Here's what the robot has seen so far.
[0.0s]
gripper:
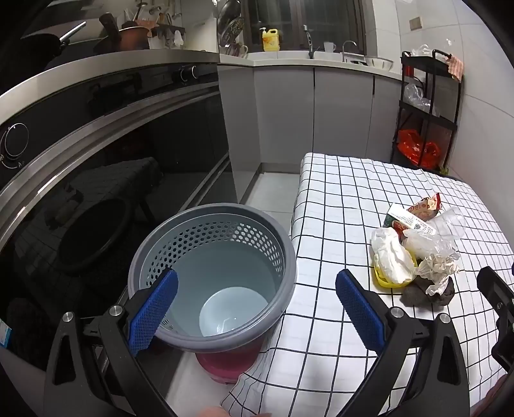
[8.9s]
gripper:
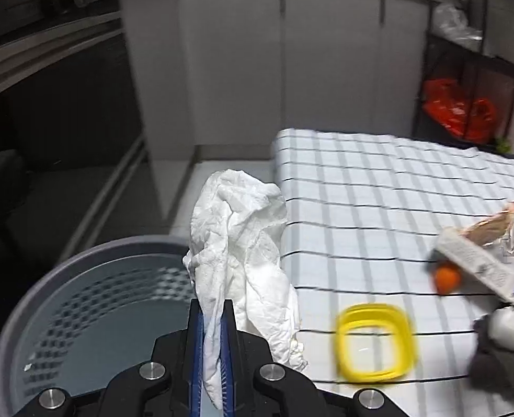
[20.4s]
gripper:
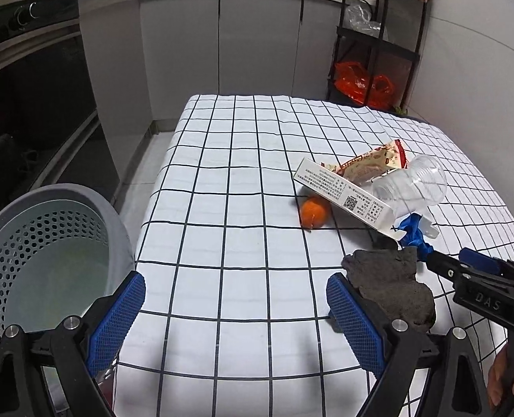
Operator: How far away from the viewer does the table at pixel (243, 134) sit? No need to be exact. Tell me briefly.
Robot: 0.36 metres from the camera.
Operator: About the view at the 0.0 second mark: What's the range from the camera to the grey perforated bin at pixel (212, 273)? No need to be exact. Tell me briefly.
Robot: Around 0.46 metres.
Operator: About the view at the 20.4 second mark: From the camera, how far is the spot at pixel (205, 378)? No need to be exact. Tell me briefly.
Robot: The spot at pixel (205, 378) sits about 0.14 metres away.
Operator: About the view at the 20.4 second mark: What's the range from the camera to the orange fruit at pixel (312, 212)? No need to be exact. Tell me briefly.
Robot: Around 0.23 metres.
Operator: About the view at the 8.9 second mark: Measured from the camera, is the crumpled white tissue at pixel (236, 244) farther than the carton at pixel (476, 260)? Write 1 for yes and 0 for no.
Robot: 0
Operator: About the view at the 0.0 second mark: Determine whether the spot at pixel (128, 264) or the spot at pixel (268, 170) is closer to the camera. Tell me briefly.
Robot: The spot at pixel (128, 264), I think.
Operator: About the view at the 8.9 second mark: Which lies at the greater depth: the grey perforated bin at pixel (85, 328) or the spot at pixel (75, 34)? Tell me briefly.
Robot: The more distant is the spot at pixel (75, 34).
